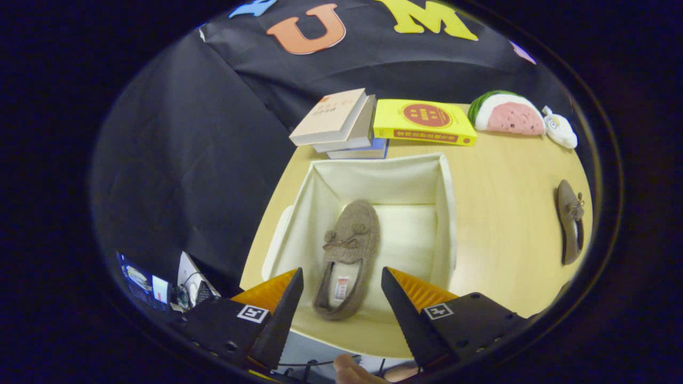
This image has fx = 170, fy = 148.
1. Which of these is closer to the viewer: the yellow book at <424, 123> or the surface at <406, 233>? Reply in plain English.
The closer one is the surface at <406, 233>.
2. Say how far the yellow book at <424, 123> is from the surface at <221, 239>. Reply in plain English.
approx 108.2 centimetres
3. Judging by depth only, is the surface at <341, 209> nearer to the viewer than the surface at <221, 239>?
yes
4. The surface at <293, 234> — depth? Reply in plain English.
20.7 centimetres.
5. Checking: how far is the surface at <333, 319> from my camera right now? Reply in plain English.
I'd estimate 18.7 centimetres.
